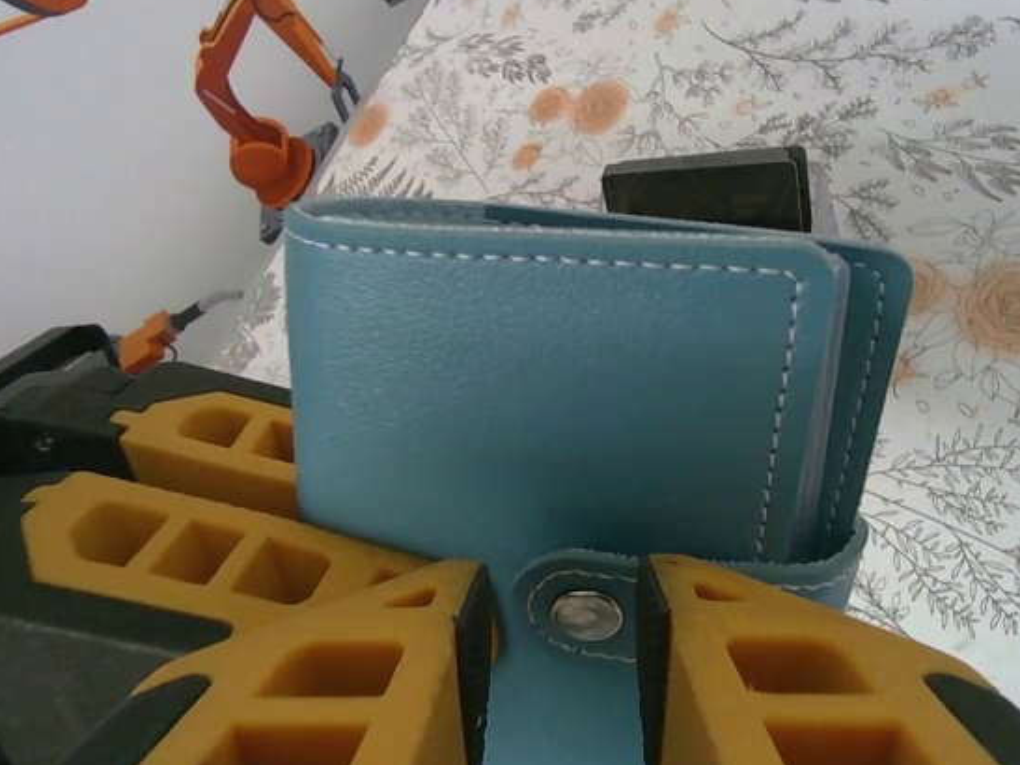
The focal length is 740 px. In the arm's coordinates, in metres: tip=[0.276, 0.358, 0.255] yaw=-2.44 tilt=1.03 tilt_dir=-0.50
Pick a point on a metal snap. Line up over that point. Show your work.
Metal snap: at (588, 614)
Going straight down, the gripper lands at: (575, 597)
Gap right in the picture ≈ -0.001 m
Gap up in the picture ≈ -0.002 m
Picture right, in the arm's axes = (cos(yaw), sin(yaw)) = (cos(-2.44), sin(-2.44)) = (-0.764, -0.645)
Picture up, in the arm's axes = (-sin(yaw), cos(yaw)) = (0.645, -0.764)
Move = gap right × picture right + gap up × picture up = -0.001 × (-0.764, -0.645) + (-0.002) × (0.645, -0.764) = (-0.001, 0.002) m
Target = tip + move = (0.276, 0.358) + (-0.001, 0.002) = (0.275, 0.360) m
Length of the move = √((-0.001)² + 0.002²) = 0.002 m
Lined up before the move (within 0.02 m)? 0.002 < 0.02, so yes
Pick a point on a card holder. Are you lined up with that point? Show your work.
Card holder: at (539, 385)
Going straight down, the gripper lands at: (575, 597)
Gap right in the picture ≈ 0.006 m, after correcting for the viewing angle (in raw pixels, the point is left of the landing spot)
Gap up in the picture ≈ 0.022 m
Picture right, in the arm's axes = (cos(yaw), sin(yaw)) = (cos(-2.44), sin(-2.44)) = (-0.764, -0.645)
Picture up, in the arm's axes = (-sin(yaw), cos(yaw)) = (0.645, -0.764)
Move = gap right × picture right + gap up × picture up = 0.006 × (-0.764, -0.645) + 0.022 × (0.645, -0.764) = (0.010, -0.021) m
Target = tip + move = (0.276, 0.358) + (0.010, -0.021) = (0.286, 0.337) m
Length of the move = √(0.010² + (-0.021)²) = 0.023 m
Lined up (within 0.02 m)? 0.023 ≥ 0.02, so no
